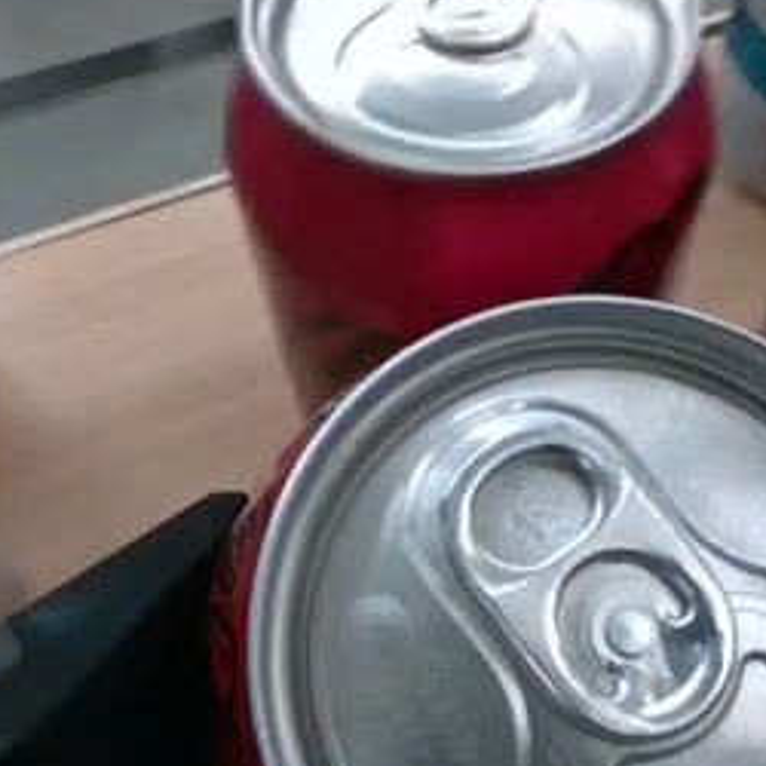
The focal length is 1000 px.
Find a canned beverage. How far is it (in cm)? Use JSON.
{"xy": [470, 108], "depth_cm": 10.8}
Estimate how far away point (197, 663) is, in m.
0.085
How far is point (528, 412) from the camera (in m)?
0.079
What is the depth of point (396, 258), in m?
0.111
